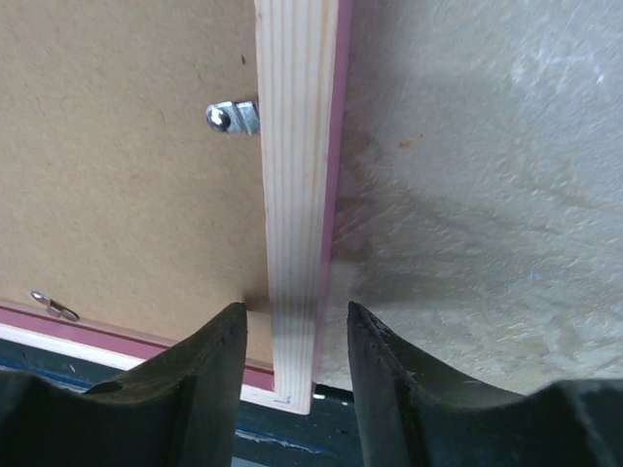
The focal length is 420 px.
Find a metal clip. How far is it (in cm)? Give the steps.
Location: (59, 311)
Opposite edges: (29, 294), (76, 321)
Span in pixels = sqrt((76 - 29)**2 + (321 - 294)**2) = 54 px
Physical span ~ 2.4 cm
Depth = focal length * physical span / span in pixels = 420 * 2.4 / 54 = 18.7 cm
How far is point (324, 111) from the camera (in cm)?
8.9
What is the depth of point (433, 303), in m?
0.144
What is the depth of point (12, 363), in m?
0.284
